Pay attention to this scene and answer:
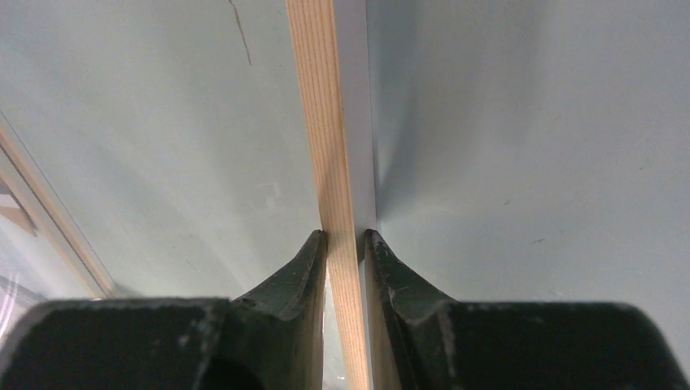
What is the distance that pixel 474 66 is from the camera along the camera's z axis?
0.102 meters

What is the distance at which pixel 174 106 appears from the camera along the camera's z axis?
0.174 meters

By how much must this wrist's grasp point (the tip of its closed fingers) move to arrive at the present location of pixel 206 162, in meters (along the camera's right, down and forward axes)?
(-0.075, -0.035, 0.038)

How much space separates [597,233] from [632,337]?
96 millimetres

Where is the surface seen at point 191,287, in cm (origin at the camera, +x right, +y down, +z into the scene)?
(-12.9, 7.5, 28.8)

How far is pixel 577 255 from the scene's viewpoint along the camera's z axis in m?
0.119

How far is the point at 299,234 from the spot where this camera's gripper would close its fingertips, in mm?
43

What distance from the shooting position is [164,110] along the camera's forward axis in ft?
0.588

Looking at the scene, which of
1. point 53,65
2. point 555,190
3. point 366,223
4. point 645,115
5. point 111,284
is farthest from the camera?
point 111,284

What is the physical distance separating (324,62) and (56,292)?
66.8 centimetres

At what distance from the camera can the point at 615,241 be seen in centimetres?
11.1

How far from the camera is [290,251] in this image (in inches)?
7.73

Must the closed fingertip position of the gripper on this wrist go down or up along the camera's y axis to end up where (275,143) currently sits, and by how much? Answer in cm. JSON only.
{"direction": "up", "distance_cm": 4.1}

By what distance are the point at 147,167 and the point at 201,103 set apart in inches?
3.24

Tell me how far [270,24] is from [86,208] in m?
0.275

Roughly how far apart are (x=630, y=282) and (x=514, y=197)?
4.8 centimetres

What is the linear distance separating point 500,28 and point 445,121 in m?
0.031

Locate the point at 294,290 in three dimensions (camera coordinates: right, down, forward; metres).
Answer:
(-0.013, 0.022, 0.083)

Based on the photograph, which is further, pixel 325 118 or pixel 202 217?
pixel 202 217

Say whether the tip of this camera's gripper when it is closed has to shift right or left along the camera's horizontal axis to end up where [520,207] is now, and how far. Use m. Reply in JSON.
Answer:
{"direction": "right", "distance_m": 0.060}

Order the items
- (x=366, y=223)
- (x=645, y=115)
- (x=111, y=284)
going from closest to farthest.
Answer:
(x=645, y=115) → (x=366, y=223) → (x=111, y=284)

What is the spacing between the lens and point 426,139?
4.80 inches

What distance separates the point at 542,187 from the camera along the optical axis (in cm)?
11.2

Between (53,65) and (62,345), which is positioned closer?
(62,345)

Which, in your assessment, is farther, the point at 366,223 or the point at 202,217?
the point at 202,217

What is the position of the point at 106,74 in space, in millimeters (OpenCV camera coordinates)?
(-130, -66, 186)

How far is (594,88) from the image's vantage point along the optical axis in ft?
0.301
